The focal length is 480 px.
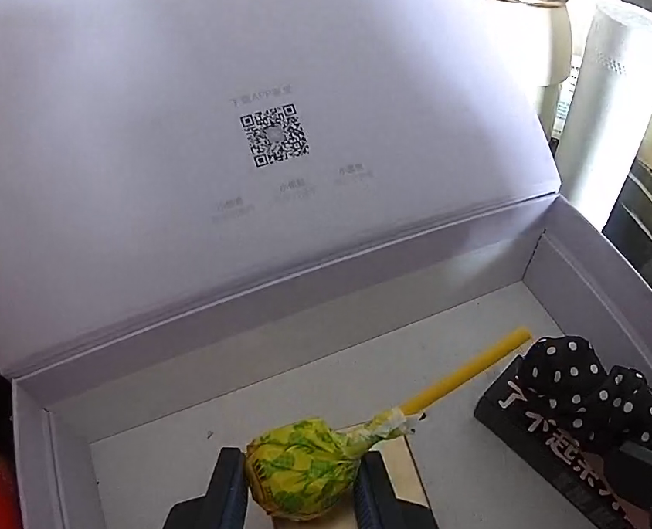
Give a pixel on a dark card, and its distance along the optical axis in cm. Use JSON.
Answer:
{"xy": [553, 459], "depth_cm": 14.5}

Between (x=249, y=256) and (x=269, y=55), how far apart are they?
0.07 metres

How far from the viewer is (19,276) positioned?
129 mm

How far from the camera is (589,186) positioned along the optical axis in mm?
222

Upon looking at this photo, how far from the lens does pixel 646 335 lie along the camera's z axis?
0.15 metres

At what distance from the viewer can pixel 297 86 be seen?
0.508ft

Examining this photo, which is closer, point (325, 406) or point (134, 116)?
point (134, 116)

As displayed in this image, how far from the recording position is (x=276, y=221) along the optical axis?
5.94 inches

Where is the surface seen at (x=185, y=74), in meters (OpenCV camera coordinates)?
(-0.046, -0.065, 0.146)

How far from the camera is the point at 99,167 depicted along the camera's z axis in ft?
0.45

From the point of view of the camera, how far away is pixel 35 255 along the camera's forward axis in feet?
0.43

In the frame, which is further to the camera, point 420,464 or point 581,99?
point 581,99

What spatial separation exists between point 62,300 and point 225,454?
74mm

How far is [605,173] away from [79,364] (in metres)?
0.25

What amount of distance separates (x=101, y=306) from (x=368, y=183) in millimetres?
96

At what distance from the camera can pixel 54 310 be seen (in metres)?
0.13

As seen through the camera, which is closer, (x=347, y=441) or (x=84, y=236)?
(x=347, y=441)

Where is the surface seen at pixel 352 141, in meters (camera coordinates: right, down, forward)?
(0.009, -0.042, 0.159)
